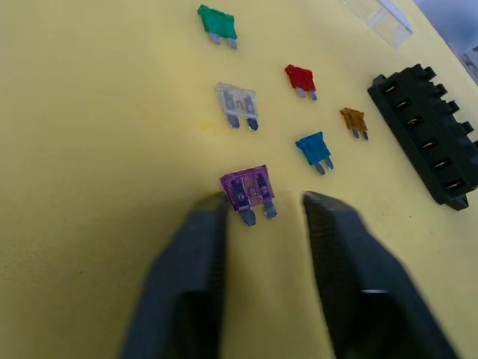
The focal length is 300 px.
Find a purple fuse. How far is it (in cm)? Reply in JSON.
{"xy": [248, 188], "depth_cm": 10.6}
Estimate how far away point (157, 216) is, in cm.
8.9
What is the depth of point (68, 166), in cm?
8.2
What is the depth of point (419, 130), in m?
0.199
